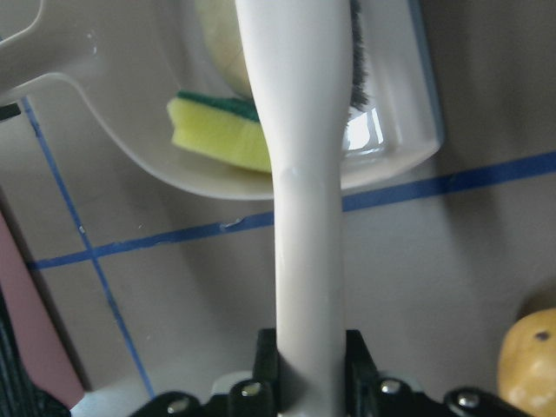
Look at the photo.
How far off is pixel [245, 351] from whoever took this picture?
The camera is 33.5 cm from pixel [245, 351].
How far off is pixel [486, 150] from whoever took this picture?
The camera is 19.9 cm from pixel [486, 150].
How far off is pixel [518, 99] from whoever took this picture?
The camera is 18.6 cm from pixel [518, 99].
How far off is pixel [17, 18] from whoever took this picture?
The camera is 33.4 cm from pixel [17, 18].
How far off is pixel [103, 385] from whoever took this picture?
The camera is 47.6 cm from pixel [103, 385].
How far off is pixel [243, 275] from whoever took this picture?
The camera is 30.8 cm from pixel [243, 275].
